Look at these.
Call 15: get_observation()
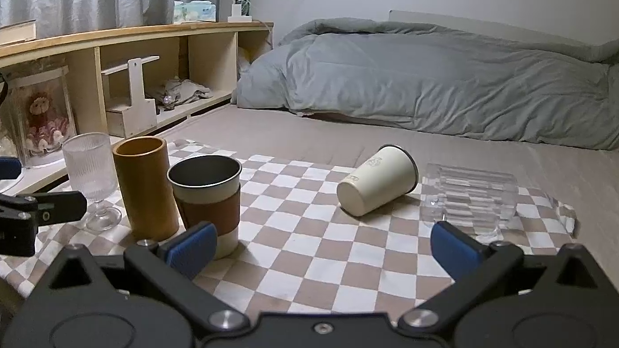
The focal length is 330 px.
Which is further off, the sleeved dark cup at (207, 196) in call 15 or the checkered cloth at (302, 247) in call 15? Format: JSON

{"answer": "checkered cloth"}

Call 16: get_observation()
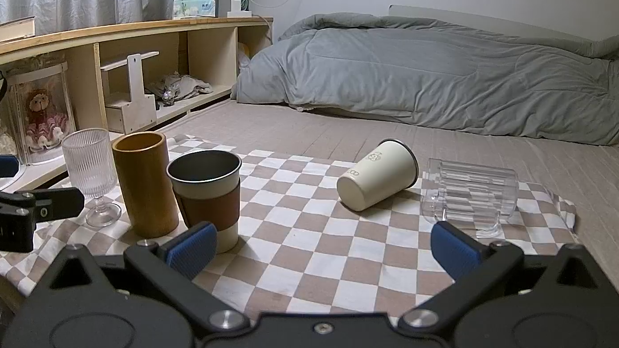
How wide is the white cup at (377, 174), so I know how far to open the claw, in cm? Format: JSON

{"answer_cm": 7}

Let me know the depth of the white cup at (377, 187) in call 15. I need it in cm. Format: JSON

{"answer_cm": 44}

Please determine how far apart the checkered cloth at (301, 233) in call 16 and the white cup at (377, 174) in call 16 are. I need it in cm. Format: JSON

{"answer_cm": 13}

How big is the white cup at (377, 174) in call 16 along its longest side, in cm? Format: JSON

{"answer_cm": 12}

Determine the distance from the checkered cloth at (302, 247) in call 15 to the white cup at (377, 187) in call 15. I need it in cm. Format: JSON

{"answer_cm": 13}

